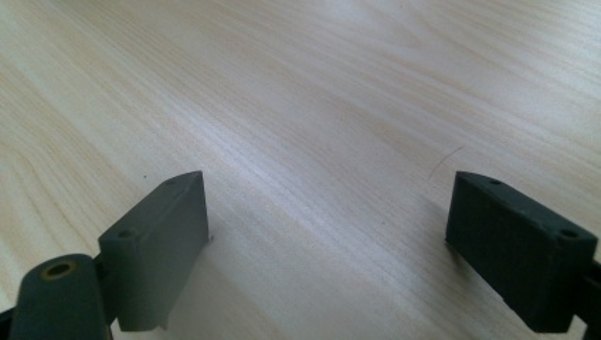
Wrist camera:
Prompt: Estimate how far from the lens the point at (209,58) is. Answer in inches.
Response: 5.7

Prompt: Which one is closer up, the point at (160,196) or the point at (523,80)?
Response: point at (160,196)

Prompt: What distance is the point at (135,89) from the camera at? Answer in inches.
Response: 5.3

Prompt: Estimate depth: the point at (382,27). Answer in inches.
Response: 6.1

